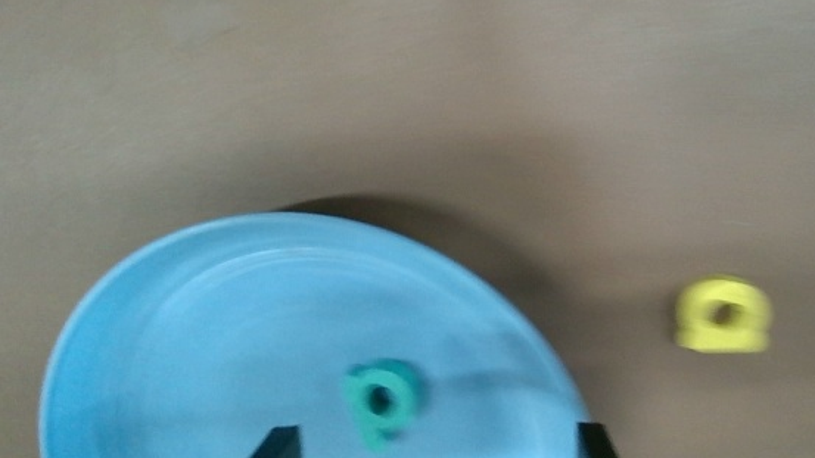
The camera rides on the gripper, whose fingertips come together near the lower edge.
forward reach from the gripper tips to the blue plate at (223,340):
4.3 cm
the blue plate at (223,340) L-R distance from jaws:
Left by 8.1 cm
